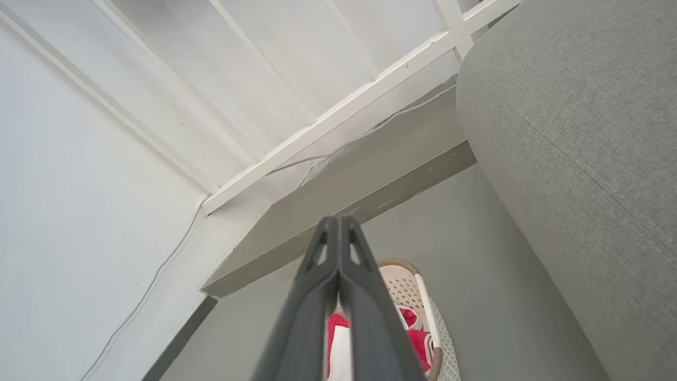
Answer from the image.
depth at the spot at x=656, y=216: 171 mm
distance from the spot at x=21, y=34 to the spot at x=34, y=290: 619 mm
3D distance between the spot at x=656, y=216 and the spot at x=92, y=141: 1039 mm
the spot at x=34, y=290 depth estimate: 726 mm
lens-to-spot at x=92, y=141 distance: 783 mm
